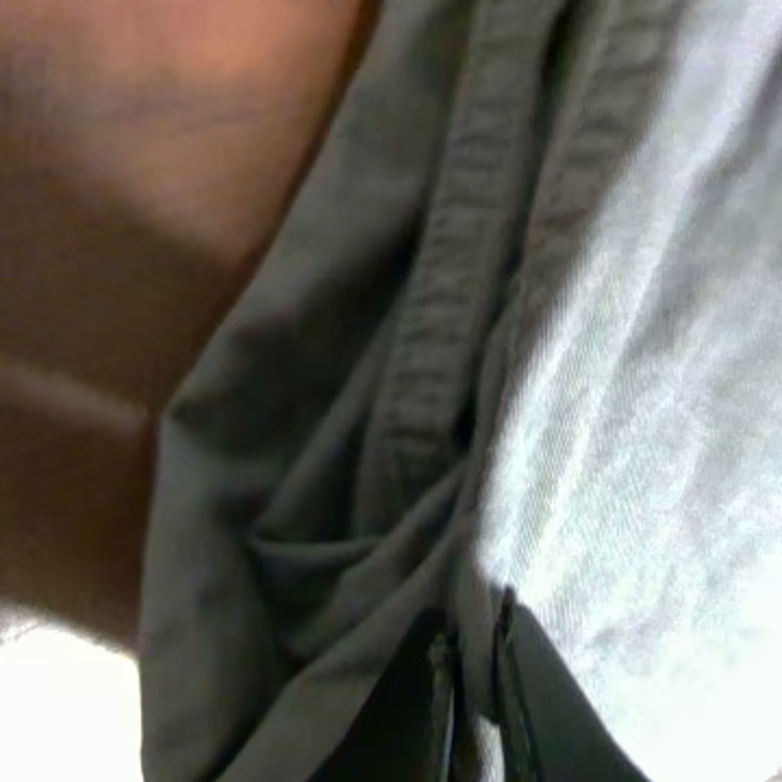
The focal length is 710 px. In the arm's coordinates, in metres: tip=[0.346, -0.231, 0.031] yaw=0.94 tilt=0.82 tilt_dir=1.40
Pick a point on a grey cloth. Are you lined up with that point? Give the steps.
Grey cloth: at (418, 481)
Spot straight below the gripper: (364, 588)
Gap right in the picture ≈ 0.010 m
Gap up in the picture ≈ 0.016 m
Picture right, in the arm's axes = (cos(yaw), sin(yaw)) = (cos(0.94), sin(0.94)) = (0.590, 0.808)
Picture up, in the arm's axes = (-sin(yaw), cos(yaw)) = (-0.808, 0.590)
Move = gap right · picture right + gap up · picture up = 0.010 · (0.590, 0.808) + 0.016 · (-0.808, 0.590) = (-0.007, 0.018) m
Goal = tip + move = (0.346, -0.231) + (-0.007, 0.018) = (0.339, -0.213) m
Distance to move = √((-0.007)² + 0.018²) = 0.019 m
Lined up (within 0.02 m)? 0.019 < 0.02, so yes
